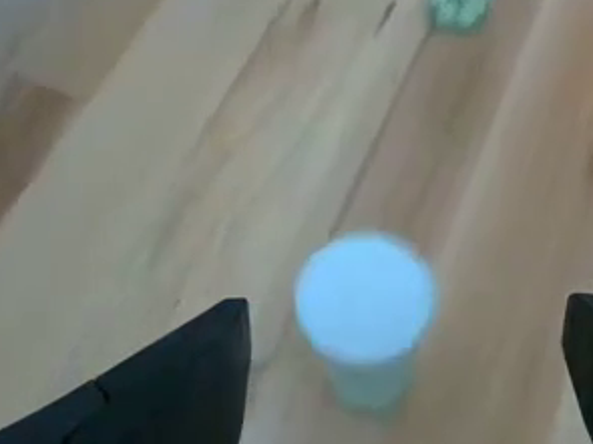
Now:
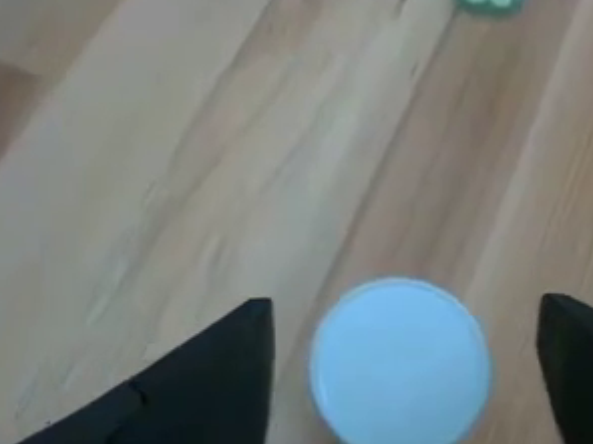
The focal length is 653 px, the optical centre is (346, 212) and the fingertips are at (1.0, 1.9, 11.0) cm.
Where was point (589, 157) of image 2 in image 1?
[542, 151]
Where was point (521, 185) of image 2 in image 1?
[483, 176]
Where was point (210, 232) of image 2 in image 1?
[220, 220]
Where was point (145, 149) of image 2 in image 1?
[164, 155]
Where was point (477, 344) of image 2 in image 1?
[442, 301]
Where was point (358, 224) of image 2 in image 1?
[346, 210]
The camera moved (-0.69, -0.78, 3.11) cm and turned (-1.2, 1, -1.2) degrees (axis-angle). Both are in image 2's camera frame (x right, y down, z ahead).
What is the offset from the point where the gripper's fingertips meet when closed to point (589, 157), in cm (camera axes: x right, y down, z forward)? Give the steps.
In image 1: (542, 151)
Lens distortion: small
Without the rotation = (542, 151) rotated by (1.2, -1, 1.2) degrees = (531, 142)
Shift in x = 531 - 589 = -58 px
Pixels from centre = 531 - 346 = 185 px
Depth = (focal length * move right - pixels from centre * move ahead) / shift = (653 * (-0.69) - 185 * 3.11) / (-58) = (-450.57 - 575.35) / (-58) = -1025.92 / (-58) = 17.7 cm
Right of the camera = (x - centre x) * depth / focal length = (589 - 346) * 17.7 / 653 = 6.6 cm
Down from the camera = (y - centre y) * depth / focal length = (157 - 212) * 17.7 / 653 = -1.5 cm
Offset = (right, down, depth) - fingertips = (6.6, -1.5, 17.7) - (1.0, 1.9, 11.0) = (5.6, -3.4, 6.7) cm
Is that point where the fingertips would close? no
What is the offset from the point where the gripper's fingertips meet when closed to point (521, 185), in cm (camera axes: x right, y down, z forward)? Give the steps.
In image 1: (483, 176)
Lens distortion: small
Without the rotation = (483, 176) rotated by (1.2, -1, 1.2) degrees = (472, 165)
Shift in x = 472 - 521 = -49 px
Pixels from centre = 472 - 346 = 126 px
Depth = (focal length * move right - pixels from centre * move ahead) / shift = (653 * (-0.69) - 126 * 3.11) / (-49) = (-450.57 - 391.86) / (-49) = -842.43 / (-49) = 17.2 cm
Right of the camera = (x - centre x) * depth / focal length = (521 - 346) * 17.2 / 653 = 4.6 cm
Down from the camera = (y - centre y) * depth / focal length = (185 - 212) * 17.2 / 653 = -0.7 cm
Offset = (right, down, depth) - fingertips = (4.6, -0.7, 17.2) - (1.0, 1.9, 11.0) = (3.6, -2.6, 6.2) cm
Is that point where the fingertips would close? no
